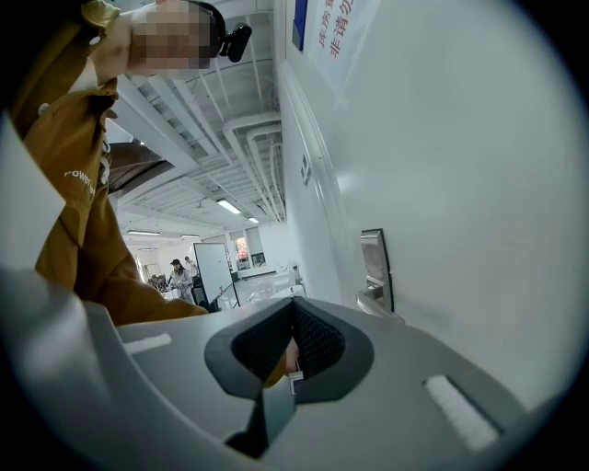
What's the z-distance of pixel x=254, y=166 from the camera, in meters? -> Approximately 1.798 meters
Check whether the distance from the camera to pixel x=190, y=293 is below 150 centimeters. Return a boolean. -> False
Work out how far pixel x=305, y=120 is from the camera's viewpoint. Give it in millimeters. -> Approximately 440 millimeters
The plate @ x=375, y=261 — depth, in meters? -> Approximately 0.252 meters
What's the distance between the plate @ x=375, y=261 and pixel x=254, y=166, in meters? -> Approximately 1.972 meters
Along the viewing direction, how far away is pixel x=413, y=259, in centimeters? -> Approximately 16.6 centimeters
